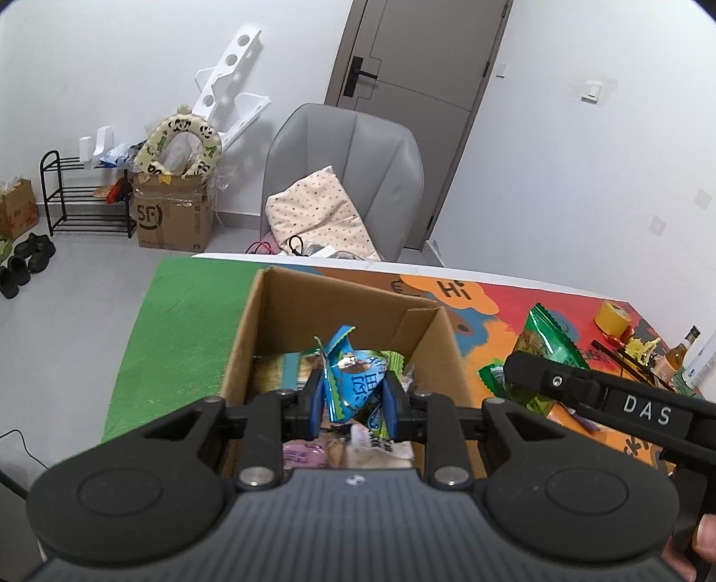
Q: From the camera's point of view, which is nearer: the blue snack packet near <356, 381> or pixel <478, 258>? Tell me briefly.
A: The blue snack packet near <356, 381> is closer to the camera.
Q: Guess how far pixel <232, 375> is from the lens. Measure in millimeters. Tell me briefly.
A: It's 170 millimeters away.
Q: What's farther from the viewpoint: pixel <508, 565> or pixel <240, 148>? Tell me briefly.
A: pixel <240, 148>
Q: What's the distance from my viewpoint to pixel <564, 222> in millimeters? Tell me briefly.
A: That's 1097 millimeters.
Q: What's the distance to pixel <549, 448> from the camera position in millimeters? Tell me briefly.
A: 62 millimeters, roughly.
